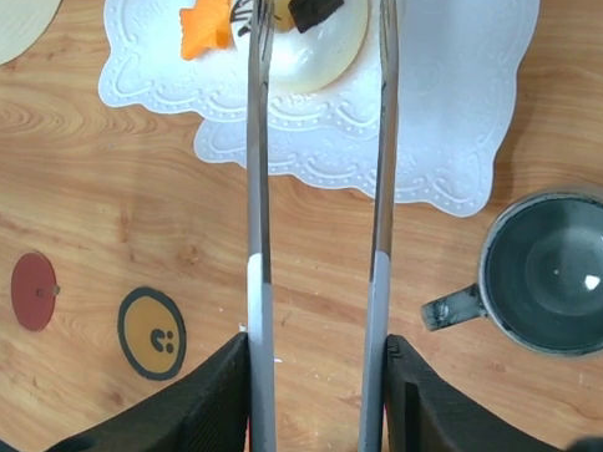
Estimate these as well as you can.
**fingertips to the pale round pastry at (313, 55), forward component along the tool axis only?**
0.150 meters

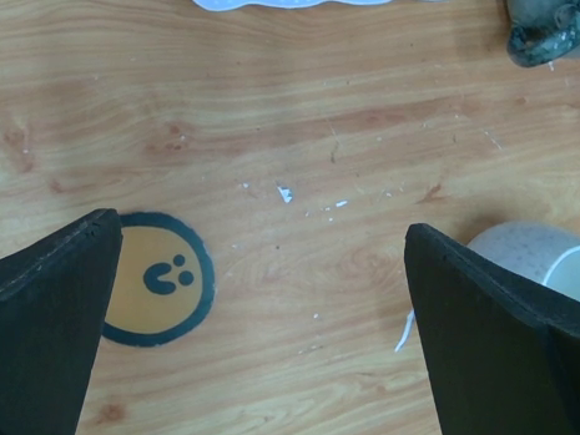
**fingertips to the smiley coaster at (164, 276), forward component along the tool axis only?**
0.078 meters

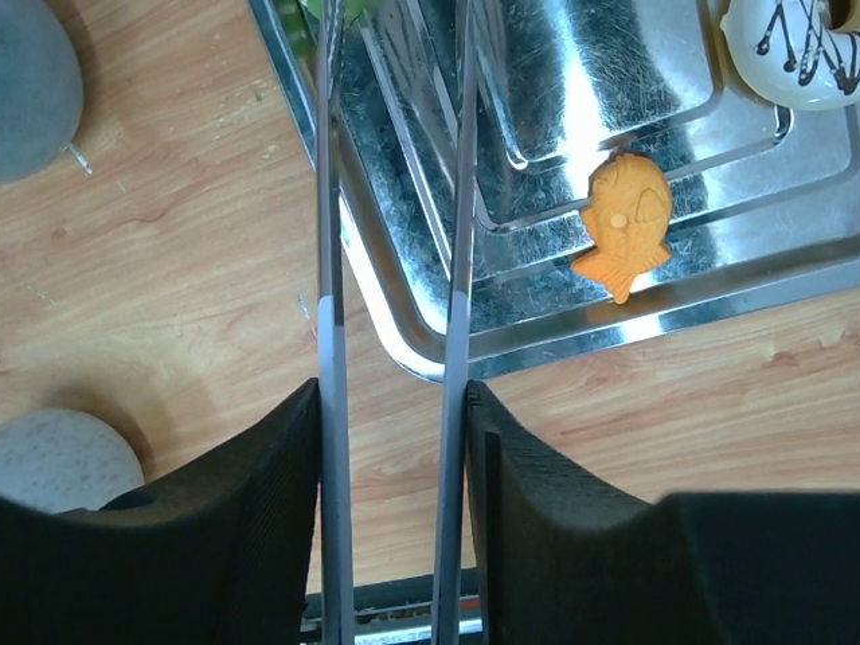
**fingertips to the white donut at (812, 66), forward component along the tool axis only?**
0.112 meters

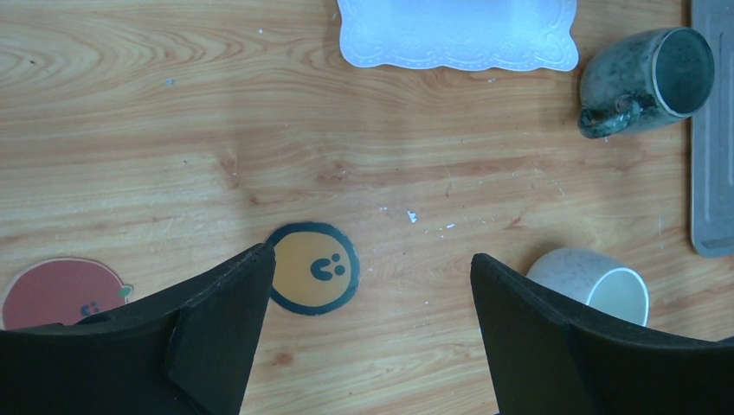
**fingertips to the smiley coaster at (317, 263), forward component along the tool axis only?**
0.095 meters

